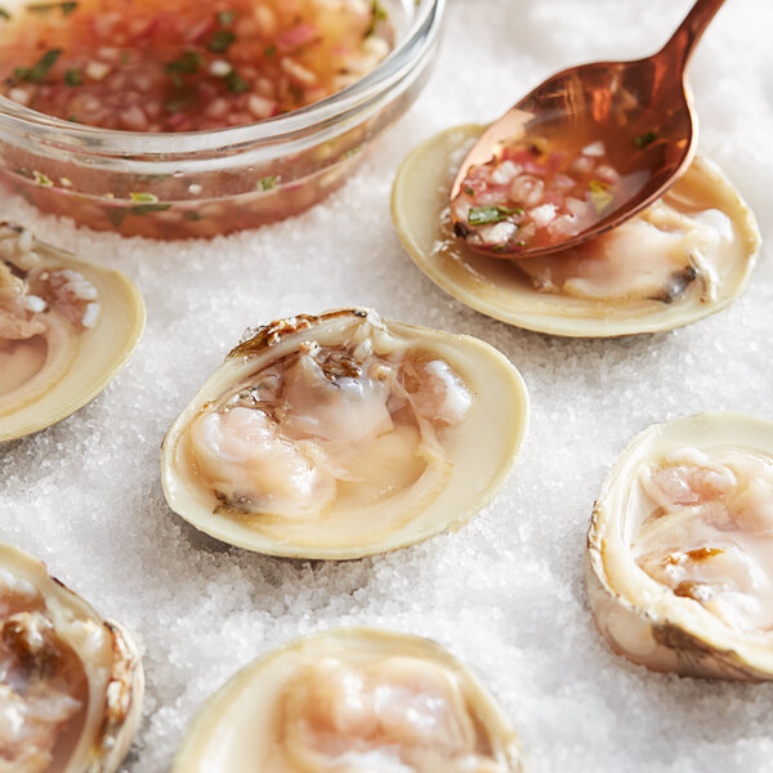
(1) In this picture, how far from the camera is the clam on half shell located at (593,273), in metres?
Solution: Around 0.276 metres.
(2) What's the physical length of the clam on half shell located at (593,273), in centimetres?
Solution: close to 6.3 centimetres
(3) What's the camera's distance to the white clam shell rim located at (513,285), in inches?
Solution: About 10.9 inches.
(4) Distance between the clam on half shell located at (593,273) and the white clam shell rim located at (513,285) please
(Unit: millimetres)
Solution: I'd say 14 millimetres.
